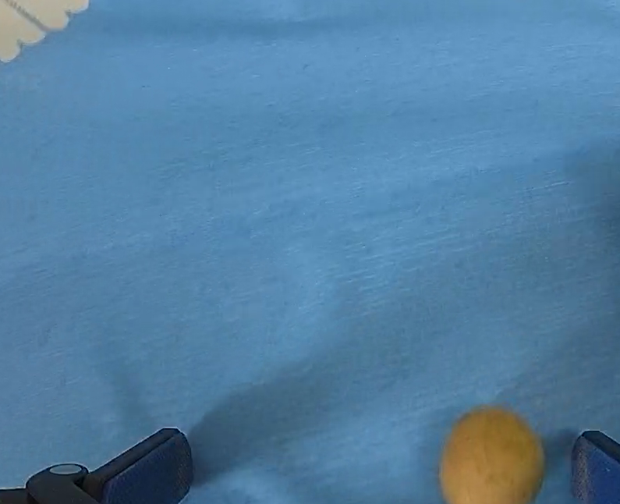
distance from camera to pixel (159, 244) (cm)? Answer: Estimated at 17.6 centimetres.
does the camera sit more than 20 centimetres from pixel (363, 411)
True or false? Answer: False.
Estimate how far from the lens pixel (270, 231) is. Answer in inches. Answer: Roughly 6.8 inches from the viewpoint.
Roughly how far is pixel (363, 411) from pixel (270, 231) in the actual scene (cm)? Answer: Around 6.1 centimetres.
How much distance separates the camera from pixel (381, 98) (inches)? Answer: Pixel (381, 98) sits about 7.7 inches away.
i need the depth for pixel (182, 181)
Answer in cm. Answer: About 18.7 centimetres.
